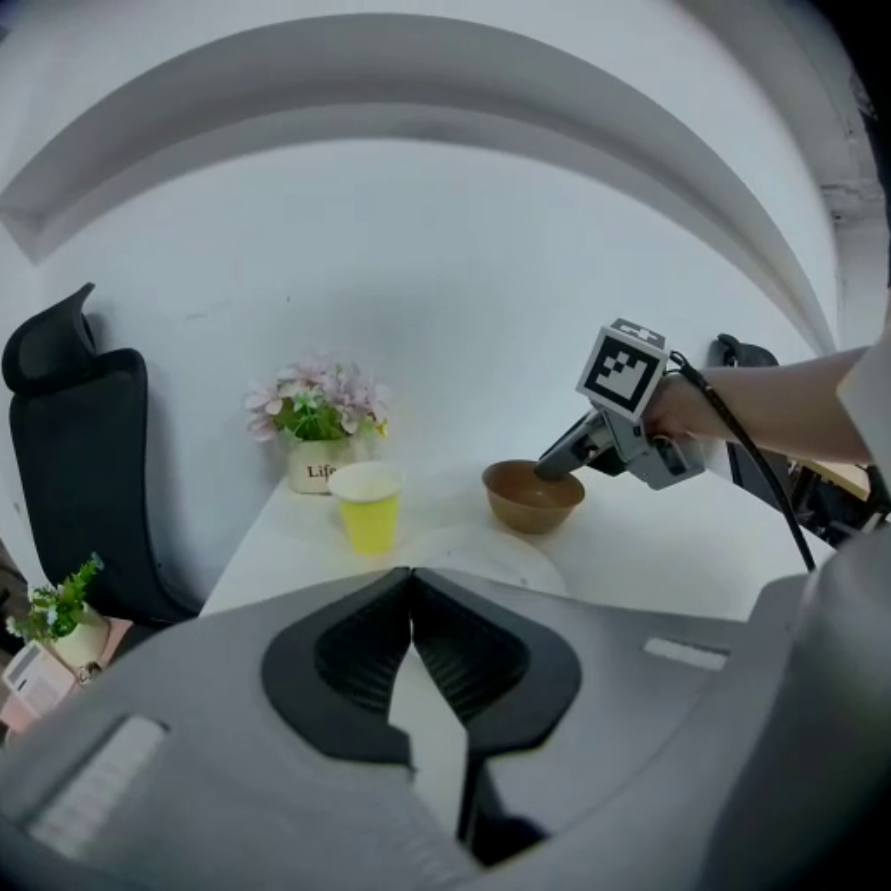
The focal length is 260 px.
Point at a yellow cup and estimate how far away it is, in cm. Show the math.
Pixel: (368, 488)
Edges: (365, 462), (365, 554)
Apparent size = 554 - 462 = 92 px
Actual size ~ 9.6 cm
Depth = focal length * actual size / apparent size = 260 * 9.6 / 92 = 27.1 cm
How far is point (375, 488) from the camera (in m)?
0.265
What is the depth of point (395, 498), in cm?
24.1
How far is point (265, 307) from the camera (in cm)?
37.4
